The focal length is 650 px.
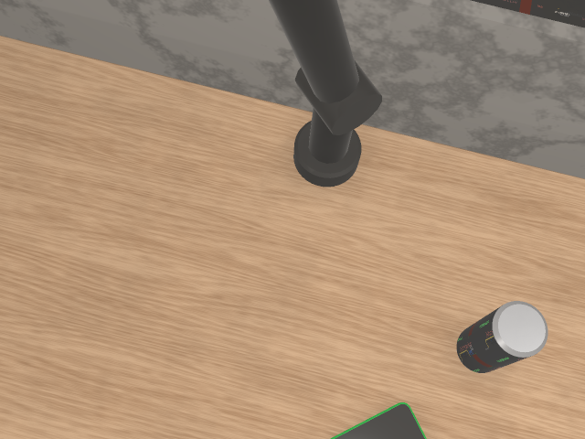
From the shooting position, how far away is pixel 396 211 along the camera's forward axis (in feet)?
2.55

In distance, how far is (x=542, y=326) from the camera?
0.60 meters

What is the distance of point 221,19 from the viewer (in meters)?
0.84

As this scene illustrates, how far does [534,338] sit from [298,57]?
333 mm

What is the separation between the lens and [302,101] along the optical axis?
0.98 m

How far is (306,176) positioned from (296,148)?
35mm

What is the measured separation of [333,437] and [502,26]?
485 millimetres

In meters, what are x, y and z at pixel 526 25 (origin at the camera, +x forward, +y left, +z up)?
(0.713, -0.259, 0.216)

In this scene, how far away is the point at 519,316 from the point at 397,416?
179 millimetres

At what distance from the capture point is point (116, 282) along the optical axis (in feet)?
2.42

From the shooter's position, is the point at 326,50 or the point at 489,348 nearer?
the point at 326,50

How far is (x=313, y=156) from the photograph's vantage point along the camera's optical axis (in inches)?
29.84

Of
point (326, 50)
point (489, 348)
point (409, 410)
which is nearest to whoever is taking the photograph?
point (326, 50)

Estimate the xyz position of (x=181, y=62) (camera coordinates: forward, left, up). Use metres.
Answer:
(0.966, 0.163, 0.231)

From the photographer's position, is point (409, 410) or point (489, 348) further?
point (409, 410)

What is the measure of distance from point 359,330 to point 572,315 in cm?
24.9

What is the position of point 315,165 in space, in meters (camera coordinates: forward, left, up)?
(0.755, -0.027, 0.062)

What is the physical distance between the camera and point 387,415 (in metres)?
0.69

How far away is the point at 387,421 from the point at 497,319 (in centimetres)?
17.4

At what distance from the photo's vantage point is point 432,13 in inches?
28.63

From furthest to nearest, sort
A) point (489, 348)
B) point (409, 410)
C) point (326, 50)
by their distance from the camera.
1. point (409, 410)
2. point (489, 348)
3. point (326, 50)

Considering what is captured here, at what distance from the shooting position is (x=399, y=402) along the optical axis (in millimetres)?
695
